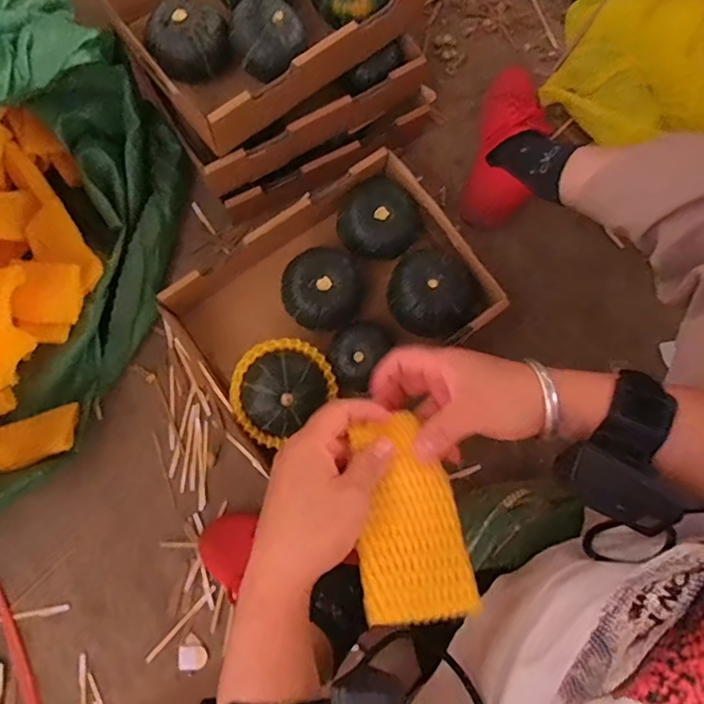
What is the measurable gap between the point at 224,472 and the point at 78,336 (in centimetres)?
24.1

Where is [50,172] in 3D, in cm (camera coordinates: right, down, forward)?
(-40.0, -23.9, 63.8)

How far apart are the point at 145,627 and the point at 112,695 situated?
0.238 ft

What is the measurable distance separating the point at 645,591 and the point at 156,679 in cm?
55.0

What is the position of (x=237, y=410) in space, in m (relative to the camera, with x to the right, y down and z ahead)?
(-0.117, 0.057, 0.522)

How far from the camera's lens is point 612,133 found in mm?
678

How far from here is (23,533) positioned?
0.62m

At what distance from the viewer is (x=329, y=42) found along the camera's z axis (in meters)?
0.51

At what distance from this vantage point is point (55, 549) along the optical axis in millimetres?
625

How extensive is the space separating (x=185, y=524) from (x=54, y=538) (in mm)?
157

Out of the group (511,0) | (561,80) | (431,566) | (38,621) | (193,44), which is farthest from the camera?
(511,0)

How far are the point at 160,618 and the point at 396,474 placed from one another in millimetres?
443

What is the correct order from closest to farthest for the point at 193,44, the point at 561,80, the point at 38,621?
the point at 193,44 < the point at 38,621 < the point at 561,80

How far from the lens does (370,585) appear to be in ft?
1.01

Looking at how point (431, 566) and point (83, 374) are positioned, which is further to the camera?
point (83, 374)

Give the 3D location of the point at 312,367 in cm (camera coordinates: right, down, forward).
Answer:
(-4.2, 1.4, 54.0)

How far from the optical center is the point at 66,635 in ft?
2.01

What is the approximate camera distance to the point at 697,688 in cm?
21.1

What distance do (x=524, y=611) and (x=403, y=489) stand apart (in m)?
0.11

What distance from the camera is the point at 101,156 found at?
0.59 meters

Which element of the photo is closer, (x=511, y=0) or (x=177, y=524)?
(x=177, y=524)

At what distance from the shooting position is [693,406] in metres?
0.34

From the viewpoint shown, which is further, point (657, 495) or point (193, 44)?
point (193, 44)
